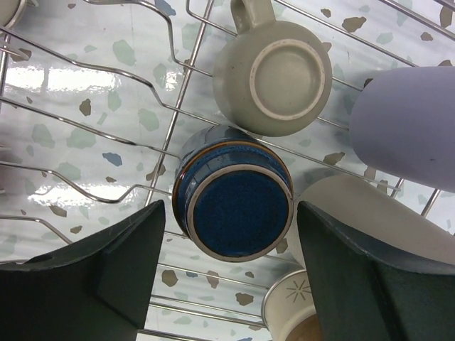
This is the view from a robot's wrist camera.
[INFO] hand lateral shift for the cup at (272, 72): right: 2.1 cm
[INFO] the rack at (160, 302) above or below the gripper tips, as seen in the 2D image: below
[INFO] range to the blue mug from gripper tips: 2.3 cm
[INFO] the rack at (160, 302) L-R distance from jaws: left: 6.8 cm
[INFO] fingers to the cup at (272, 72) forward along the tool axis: 4.6 cm
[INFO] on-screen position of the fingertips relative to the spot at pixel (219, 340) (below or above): above
